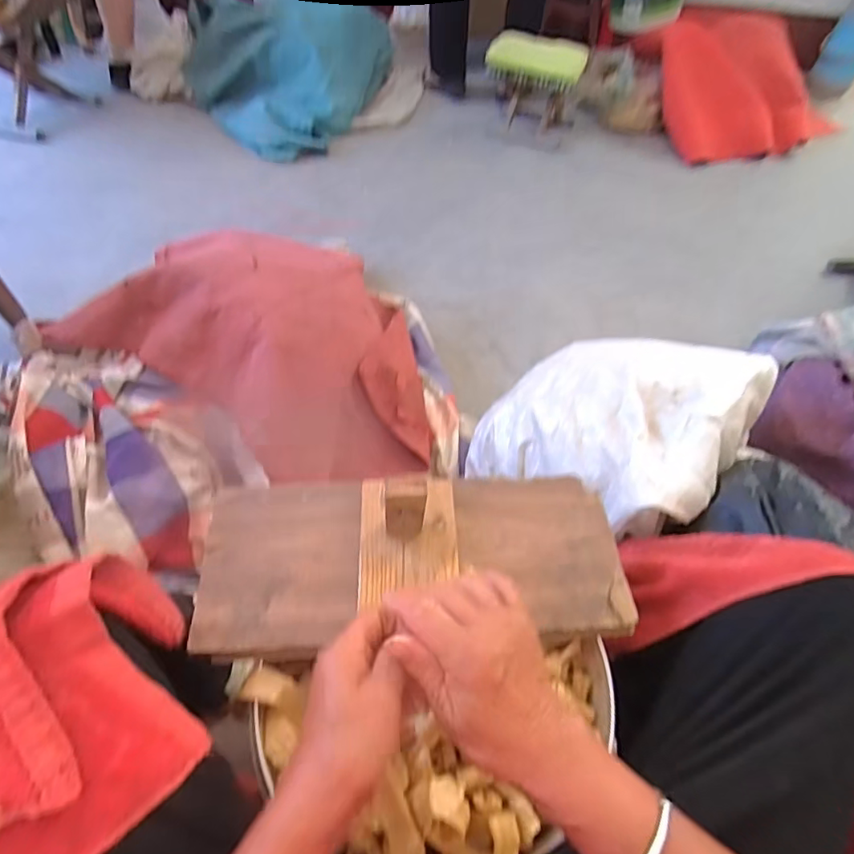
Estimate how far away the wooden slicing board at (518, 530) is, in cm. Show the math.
Edges: (198, 583), (619, 559)
Real span ≈ 39.3 cm
Span in pixels = √((619 − 198)² + (583 − 559)²) = 422 px
Focal length ≈ 530 px
Distance from the camera = focal length × real span / span in pixels = 530 × 39.3 / 422 = 49.4 cm
